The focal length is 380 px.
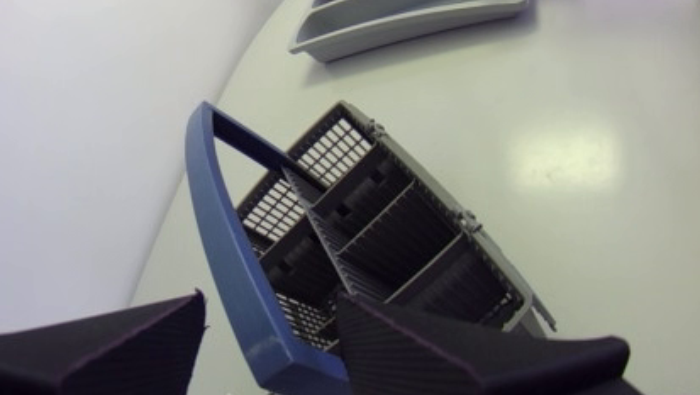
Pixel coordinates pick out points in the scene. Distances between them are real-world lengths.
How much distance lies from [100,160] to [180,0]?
410 mm

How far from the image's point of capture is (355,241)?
243mm

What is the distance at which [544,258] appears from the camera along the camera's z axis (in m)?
0.268

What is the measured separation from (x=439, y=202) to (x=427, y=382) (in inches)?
6.46

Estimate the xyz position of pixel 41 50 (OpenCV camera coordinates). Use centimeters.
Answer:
(-54.8, -28.3, 49.8)

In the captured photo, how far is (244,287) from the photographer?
12.3 cm

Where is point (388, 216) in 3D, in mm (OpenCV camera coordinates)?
(25, 12, 241)

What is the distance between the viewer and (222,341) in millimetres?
430

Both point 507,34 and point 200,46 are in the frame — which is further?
point 200,46

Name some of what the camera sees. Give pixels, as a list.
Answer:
- grey mesh basket (395, 222)

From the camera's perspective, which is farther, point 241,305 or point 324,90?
point 324,90

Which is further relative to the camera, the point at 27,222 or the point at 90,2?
the point at 90,2

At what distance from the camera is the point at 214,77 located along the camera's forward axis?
797mm

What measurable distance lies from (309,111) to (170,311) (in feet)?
1.627

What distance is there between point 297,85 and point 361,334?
22.13 inches

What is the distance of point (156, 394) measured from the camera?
6.3 centimetres

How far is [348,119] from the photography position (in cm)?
30.8

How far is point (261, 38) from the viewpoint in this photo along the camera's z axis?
80.3 cm
